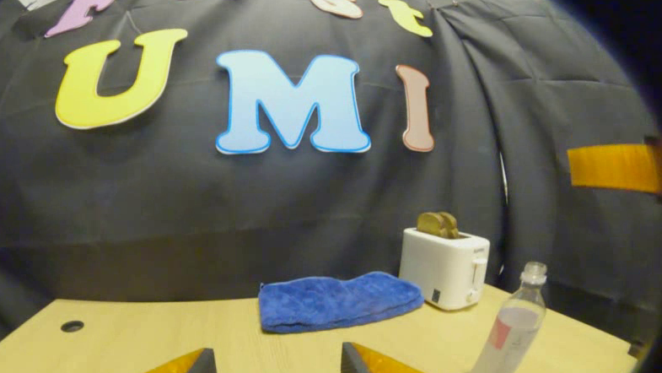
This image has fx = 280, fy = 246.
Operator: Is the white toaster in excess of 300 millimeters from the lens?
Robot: yes
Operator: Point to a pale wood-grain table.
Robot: (141, 344)
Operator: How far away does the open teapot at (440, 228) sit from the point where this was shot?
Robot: I can't see the open teapot here.
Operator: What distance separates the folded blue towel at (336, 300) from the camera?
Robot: The folded blue towel at (336, 300) sits 525 millimeters from the camera.
